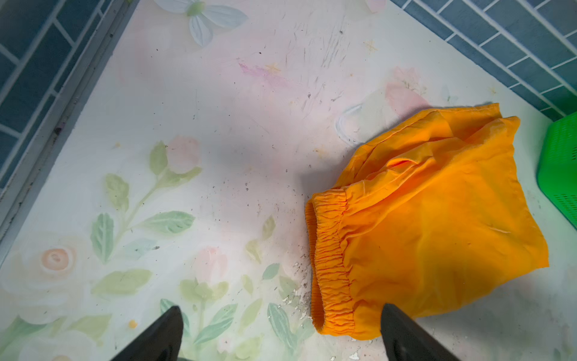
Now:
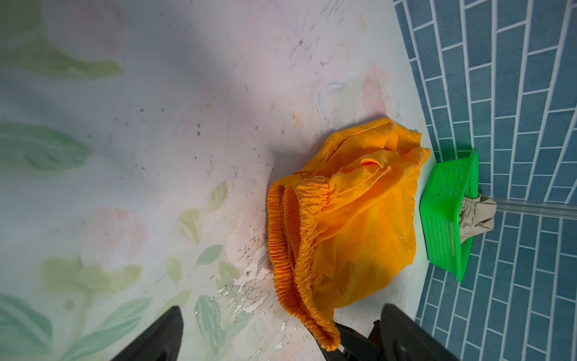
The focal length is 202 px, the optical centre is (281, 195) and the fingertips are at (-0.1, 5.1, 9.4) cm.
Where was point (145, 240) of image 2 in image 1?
[227, 264]
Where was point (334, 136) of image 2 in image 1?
[360, 149]
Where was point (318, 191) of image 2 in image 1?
[335, 199]
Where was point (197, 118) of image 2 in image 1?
[244, 180]
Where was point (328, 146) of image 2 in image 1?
[353, 160]
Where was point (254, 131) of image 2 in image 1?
[286, 173]
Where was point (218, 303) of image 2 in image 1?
[284, 310]
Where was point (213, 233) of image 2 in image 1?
[270, 255]
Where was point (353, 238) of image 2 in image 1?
[404, 237]
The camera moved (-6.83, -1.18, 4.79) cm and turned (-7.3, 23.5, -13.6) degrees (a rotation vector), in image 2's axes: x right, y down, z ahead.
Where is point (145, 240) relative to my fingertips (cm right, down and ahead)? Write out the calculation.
Same point in image 1: (227, 264)
Lens distortion: small
Corrected for the turn = (227, 264) rotated by (7.3, -23.5, 13.6) degrees = (109, 221)
Disparity in x = 109 - 145 = -36 px
Pixels from centre = 109 - 281 = -172 px
Depth = (focal length * move right - pixels from centre * move ahead) / disparity = (202 * (-6.83) - (-172) * 4.79) / (-36) = (-1379.66 - (-823.88)) / (-36) = -555.78 / (-36) = 15.4 cm
Right of the camera ≈ -10.3 cm
Down from the camera ≈ 3.1 cm
From the fingertips = (right, down, depth) - fingertips = (-10.3, 3.1, 15.4) - (-0.1, 5.1, 9.4) = (-10.2, -2.0, 6.0) cm
Between the fingers? no
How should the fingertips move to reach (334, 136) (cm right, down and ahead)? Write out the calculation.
Same point in image 1: (360, 149)
Lens distortion: small
Corrected for the turn = (360, 149) rotated by (7.3, -23.5, 13.6) degrees = (286, 135)
Disparity in x = 286 - 334 = -48 px
Pixels from centre = 286 - 281 = 5 px
Depth = (focal length * move right - pixels from centre * move ahead) / disparity = (202 * (-6.83) - 5 * 4.79) / (-48) = (-1379.66 - 23.95) / (-48) = -1403.61 / (-48) = 29.2 cm
Right of the camera ≈ 7.7 cm
Down from the camera ≈ -8.0 cm
From the fingertips = (right, down, depth) - fingertips = (7.7, -8.0, 29.2) - (-0.1, 5.1, 9.4) = (7.8, -13.1, 19.8) cm
Between the fingers? no
